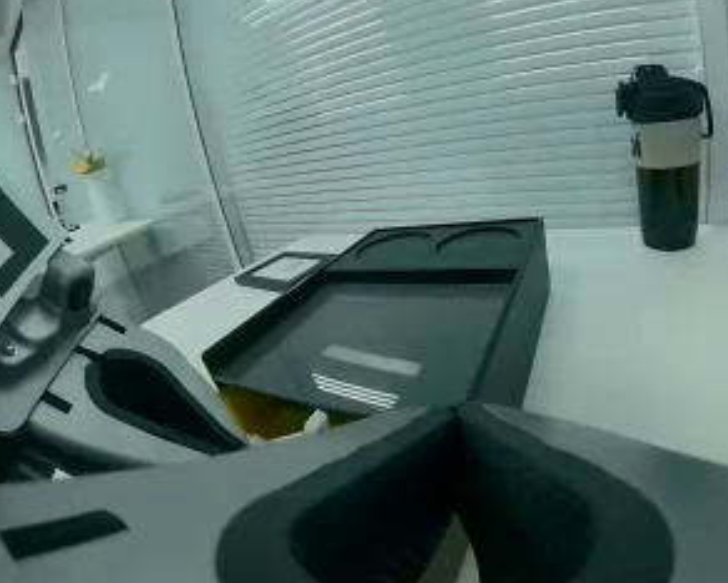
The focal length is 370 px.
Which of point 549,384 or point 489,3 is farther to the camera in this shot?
point 489,3

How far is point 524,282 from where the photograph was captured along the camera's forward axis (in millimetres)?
244

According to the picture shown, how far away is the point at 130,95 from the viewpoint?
3.614 ft

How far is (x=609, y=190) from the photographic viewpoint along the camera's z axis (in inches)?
16.73

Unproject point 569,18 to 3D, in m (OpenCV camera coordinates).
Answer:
(0.245, -0.343, 0.345)

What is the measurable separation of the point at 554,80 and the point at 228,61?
707 millimetres

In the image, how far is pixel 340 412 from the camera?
0.712ft

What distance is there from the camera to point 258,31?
0.663m

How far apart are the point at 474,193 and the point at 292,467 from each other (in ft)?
1.794

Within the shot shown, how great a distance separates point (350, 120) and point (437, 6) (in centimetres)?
25.3

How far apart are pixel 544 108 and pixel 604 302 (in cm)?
28.8

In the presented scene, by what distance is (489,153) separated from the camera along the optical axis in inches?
19.94

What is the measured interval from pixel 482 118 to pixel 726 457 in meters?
0.494

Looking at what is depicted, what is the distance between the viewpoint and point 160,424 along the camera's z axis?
20.9 cm

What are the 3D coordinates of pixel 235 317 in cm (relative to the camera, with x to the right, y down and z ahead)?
(-17.3, 3.7, 52.4)

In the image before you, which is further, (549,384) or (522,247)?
(522,247)

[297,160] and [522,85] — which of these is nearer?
[522,85]

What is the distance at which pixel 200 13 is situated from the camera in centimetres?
74.5

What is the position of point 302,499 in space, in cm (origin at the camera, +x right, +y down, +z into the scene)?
(-1.2, 3.6, 6.5)

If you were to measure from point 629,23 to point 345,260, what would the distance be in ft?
1.460

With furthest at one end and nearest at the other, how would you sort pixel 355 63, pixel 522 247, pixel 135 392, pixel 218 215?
pixel 218 215 > pixel 355 63 > pixel 522 247 > pixel 135 392

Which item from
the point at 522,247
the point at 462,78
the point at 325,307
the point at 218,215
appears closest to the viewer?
the point at 522,247

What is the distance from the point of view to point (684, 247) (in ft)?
1.066
